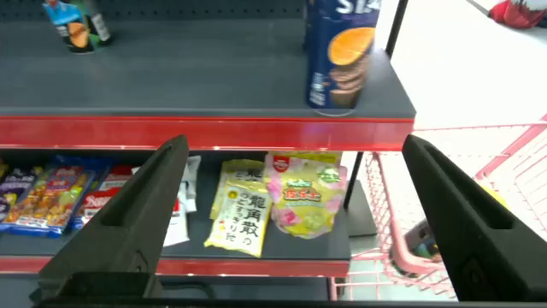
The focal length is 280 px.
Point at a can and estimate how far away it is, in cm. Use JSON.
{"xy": [344, 18], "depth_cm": 24.0}
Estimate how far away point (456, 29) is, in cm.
251.7
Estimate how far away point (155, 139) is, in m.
0.331
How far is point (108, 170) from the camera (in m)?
0.797
